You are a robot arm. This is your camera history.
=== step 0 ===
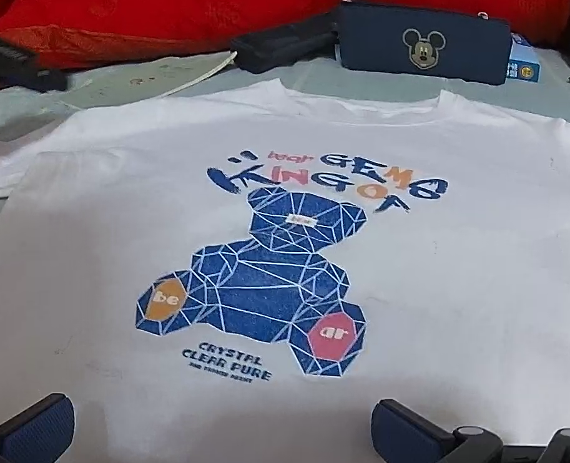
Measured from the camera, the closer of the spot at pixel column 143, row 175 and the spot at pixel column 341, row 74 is the spot at pixel column 143, row 175.
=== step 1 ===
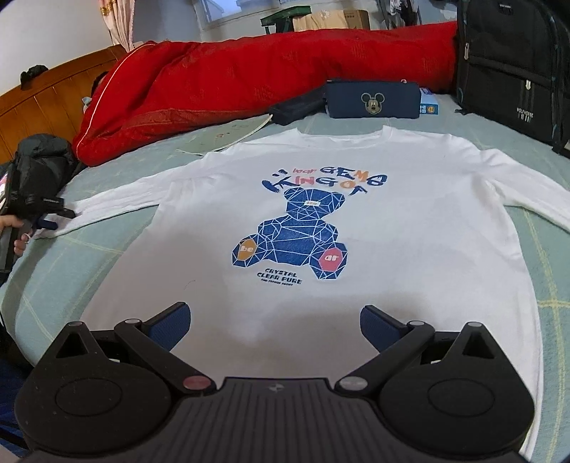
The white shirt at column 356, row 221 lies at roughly 24.1 centimetres from the camera.
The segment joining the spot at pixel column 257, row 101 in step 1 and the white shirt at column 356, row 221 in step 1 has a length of 52.2 centimetres.
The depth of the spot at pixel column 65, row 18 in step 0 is 61.5 centimetres.
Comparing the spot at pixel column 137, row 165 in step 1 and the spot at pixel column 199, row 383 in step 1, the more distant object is the spot at pixel column 137, row 165 in step 1.
